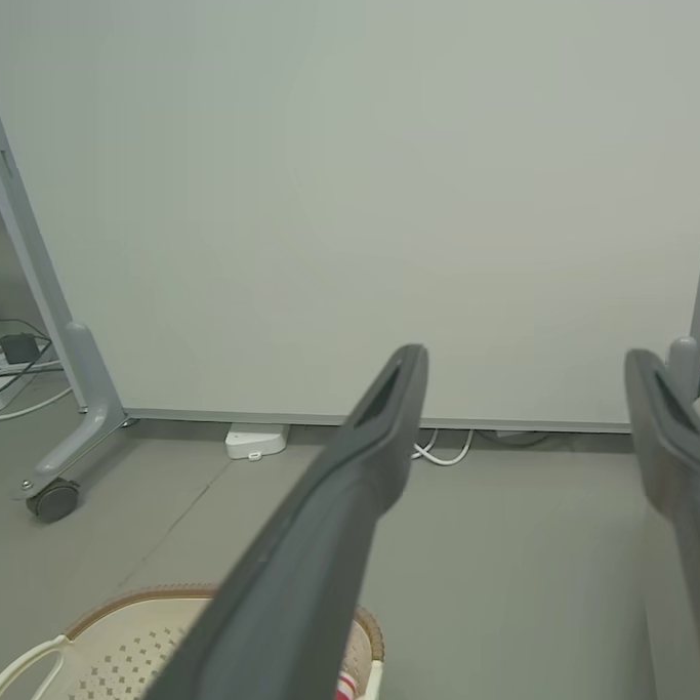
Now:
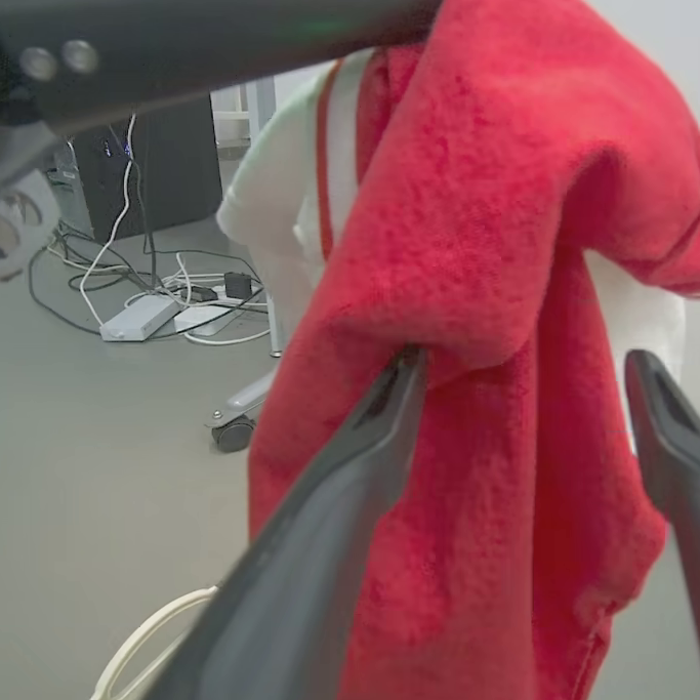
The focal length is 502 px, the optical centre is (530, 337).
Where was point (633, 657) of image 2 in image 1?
[509, 568]
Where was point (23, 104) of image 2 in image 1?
moved
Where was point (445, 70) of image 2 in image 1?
moved
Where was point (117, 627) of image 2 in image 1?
out of view
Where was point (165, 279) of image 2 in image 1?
out of view
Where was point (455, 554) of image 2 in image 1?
moved
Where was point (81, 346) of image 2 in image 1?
out of view
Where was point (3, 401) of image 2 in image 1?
out of view
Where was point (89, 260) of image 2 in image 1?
out of view
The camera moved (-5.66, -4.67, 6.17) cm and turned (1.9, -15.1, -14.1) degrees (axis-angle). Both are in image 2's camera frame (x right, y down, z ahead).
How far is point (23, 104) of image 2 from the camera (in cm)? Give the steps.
Same point in image 1: it moved, so can't triangulate
Estimated depth: about 7.6 cm
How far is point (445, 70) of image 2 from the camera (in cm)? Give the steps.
Same point in image 1: it moved, so can't triangulate
Estimated depth: about 8.0 cm
